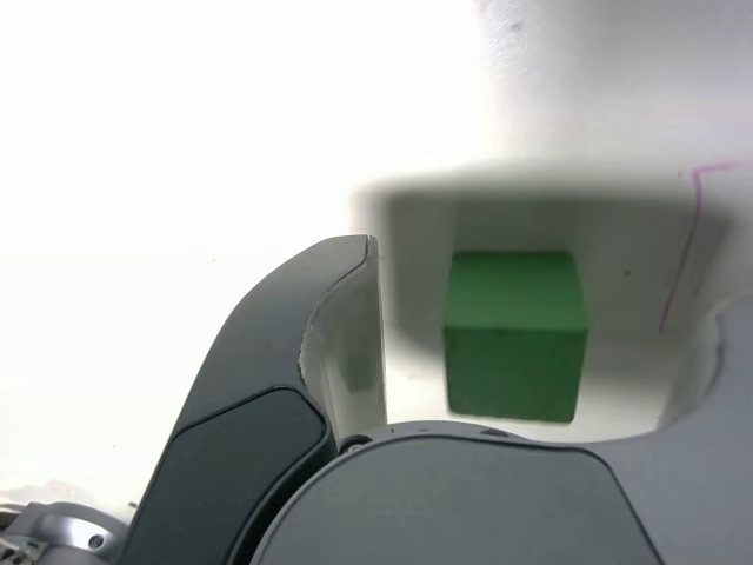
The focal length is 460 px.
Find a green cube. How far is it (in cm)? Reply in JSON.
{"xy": [515, 323], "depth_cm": 12.6}
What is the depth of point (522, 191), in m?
0.14
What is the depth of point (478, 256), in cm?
15.6
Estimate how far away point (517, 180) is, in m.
0.14
